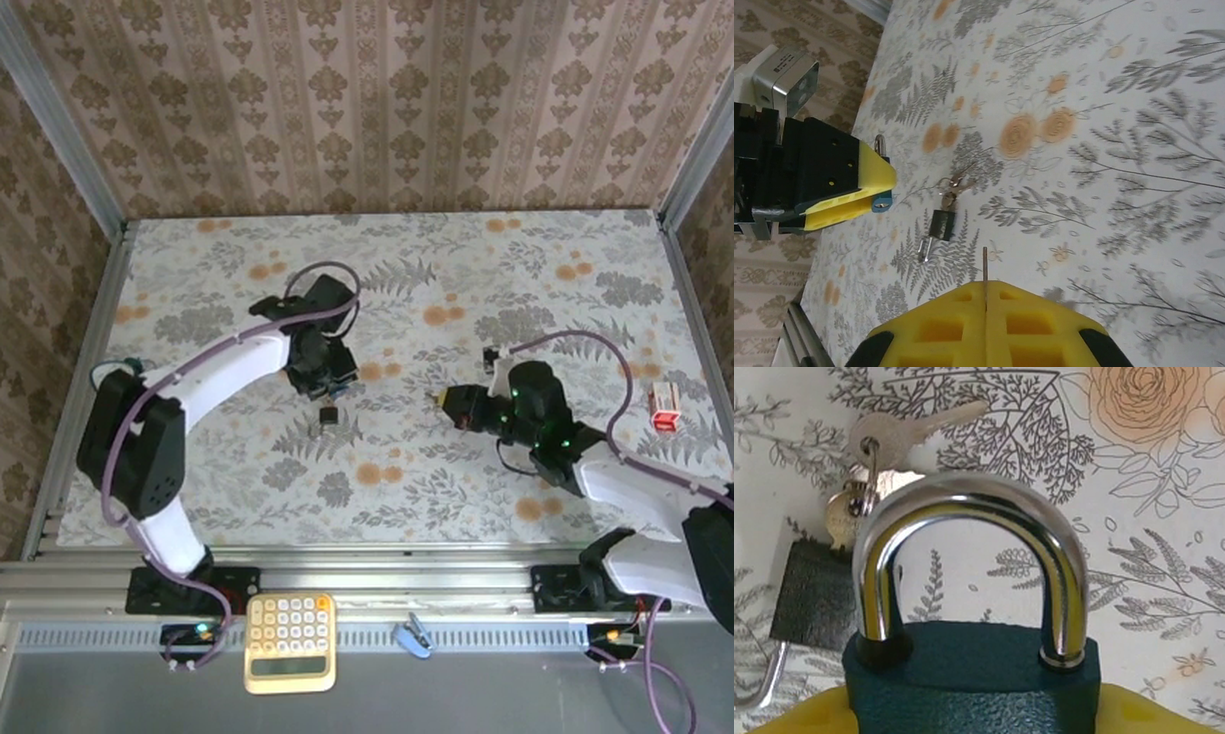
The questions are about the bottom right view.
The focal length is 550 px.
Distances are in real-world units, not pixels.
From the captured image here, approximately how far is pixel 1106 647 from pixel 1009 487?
0.453 feet

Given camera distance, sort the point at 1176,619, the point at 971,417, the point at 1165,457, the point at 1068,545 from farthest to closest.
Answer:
the point at 1176,619
the point at 1165,457
the point at 971,417
the point at 1068,545

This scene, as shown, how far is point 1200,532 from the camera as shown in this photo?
189mm

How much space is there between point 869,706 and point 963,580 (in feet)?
0.307

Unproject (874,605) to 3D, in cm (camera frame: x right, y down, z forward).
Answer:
(-1.5, 0.8, 8.0)

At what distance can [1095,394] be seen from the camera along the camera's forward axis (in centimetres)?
16.1

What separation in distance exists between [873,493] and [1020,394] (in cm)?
5.1

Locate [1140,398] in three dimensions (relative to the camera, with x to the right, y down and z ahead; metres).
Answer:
(0.049, -0.047, 0.165)

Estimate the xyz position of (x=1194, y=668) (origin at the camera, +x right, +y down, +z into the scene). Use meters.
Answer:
(0.082, 0.045, 0.212)

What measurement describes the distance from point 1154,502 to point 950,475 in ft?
0.406

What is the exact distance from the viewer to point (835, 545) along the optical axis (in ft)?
0.501

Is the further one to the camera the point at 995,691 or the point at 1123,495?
the point at 1123,495

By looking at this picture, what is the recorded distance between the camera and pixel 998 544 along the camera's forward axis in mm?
172

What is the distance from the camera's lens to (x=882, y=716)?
81 millimetres

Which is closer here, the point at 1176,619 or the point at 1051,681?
the point at 1051,681

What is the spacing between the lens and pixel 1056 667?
0.268ft

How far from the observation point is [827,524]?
0.155 metres

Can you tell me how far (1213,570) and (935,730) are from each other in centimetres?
14.8

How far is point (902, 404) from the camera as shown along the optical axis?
0.487 ft

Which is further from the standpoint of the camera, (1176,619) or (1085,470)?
(1176,619)

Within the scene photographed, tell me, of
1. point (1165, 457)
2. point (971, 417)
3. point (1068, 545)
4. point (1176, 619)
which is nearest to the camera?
point (1068, 545)

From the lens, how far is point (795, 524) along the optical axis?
6.05 inches

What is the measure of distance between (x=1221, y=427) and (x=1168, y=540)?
0.040 m
